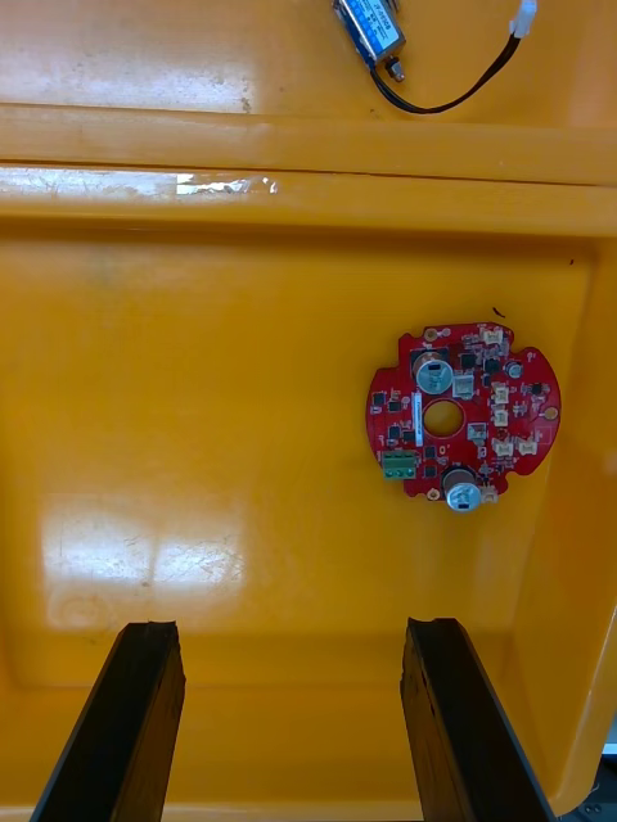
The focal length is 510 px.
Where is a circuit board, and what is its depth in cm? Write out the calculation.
Position in the image: (507, 409)
Opposite edges: (366, 416), (559, 416)
Apparent size = 559 − 366 = 193 px
Real size ≈ 9.1 cm
Depth = focal length × real size ÷ apparent size = 510 × 9.1 ÷ 193 = 24.0 cm
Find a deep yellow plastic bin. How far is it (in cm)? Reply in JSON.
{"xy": [202, 270], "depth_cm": 22.6}
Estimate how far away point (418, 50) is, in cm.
19.9
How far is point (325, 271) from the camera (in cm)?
22.7
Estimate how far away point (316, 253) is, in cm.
22.5
